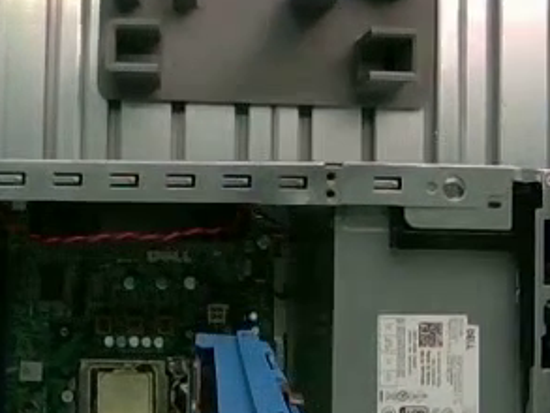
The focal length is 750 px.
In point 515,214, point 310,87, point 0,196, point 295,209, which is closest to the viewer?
point 0,196

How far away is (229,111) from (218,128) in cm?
1.3

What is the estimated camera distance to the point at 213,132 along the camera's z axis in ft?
1.507

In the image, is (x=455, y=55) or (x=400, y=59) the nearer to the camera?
(x=400, y=59)

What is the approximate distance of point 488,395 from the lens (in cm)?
31.6

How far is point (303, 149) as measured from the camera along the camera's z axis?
0.470m

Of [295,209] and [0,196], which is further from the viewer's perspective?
[295,209]

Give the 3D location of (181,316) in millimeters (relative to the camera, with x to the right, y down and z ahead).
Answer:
(-56, 65, 440)

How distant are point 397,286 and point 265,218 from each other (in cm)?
14.8

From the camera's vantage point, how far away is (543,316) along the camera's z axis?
310 millimetres

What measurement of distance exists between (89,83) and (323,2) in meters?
0.152

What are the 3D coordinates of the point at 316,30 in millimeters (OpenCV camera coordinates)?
(25, -108, 464)

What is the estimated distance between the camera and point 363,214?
311 millimetres

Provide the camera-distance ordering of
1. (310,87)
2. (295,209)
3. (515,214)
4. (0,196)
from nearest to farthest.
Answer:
(0,196) → (515,214) → (295,209) → (310,87)

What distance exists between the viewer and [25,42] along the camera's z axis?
1.462ft

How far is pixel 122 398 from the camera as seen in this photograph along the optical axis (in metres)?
0.433

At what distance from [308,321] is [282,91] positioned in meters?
0.155

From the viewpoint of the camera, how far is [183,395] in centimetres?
43.9

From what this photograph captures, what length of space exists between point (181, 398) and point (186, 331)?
4.0cm

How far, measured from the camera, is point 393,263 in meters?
0.313

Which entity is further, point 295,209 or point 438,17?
point 438,17

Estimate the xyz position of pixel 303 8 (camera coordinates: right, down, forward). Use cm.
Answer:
(1.7, -12.2, 46.3)

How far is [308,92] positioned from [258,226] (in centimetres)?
8.9
